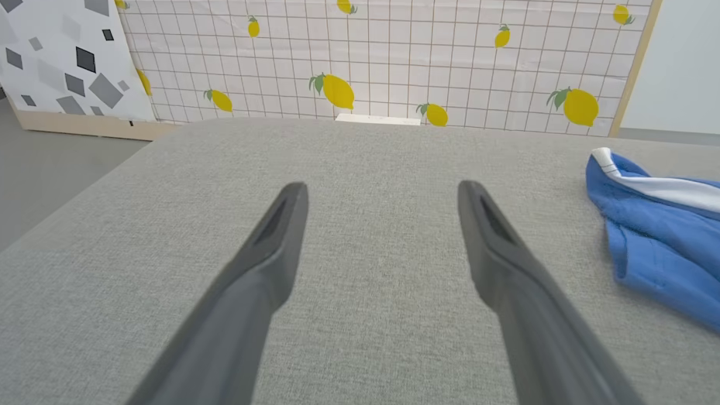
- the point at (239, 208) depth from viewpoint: 32.8 centimeters
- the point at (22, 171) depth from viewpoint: 109.7 centimeters
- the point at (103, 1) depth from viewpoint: 92.3 centimeters
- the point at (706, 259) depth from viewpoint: 23.1 centimeters
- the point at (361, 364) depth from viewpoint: 21.4 centimeters
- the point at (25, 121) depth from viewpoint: 124.2 centimeters
